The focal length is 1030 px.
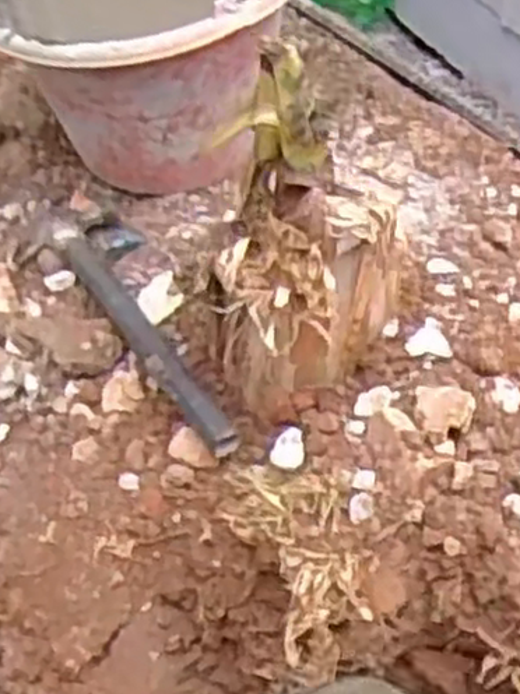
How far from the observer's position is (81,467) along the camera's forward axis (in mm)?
829

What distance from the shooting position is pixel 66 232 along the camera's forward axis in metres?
0.920

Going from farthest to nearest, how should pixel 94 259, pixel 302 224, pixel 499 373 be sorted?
pixel 94 259 > pixel 499 373 > pixel 302 224

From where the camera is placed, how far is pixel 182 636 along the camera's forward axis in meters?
0.819

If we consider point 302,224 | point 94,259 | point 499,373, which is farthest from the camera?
point 94,259

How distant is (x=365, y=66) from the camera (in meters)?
1.115

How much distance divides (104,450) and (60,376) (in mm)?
76

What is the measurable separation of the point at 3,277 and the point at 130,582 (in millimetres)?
302

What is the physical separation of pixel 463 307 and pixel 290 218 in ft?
0.661

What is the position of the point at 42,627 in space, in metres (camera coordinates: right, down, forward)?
(-0.157, 0.203, 0.784)

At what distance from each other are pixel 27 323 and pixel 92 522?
198 mm

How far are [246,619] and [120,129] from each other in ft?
1.344

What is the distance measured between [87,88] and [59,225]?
0.451 ft

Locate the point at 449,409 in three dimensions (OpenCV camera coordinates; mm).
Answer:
(138, 46, 746)

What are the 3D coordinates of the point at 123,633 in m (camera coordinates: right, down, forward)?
(-0.103, 0.217, 0.816)

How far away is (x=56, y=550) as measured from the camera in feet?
2.627

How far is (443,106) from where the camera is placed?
1071 mm

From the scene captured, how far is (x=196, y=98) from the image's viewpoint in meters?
0.862

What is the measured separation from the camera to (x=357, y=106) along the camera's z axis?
1.036 metres

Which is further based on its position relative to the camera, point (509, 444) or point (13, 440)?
point (13, 440)

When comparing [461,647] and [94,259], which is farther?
[94,259]

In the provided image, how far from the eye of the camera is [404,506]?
0.733 metres

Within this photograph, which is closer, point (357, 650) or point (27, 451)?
point (357, 650)
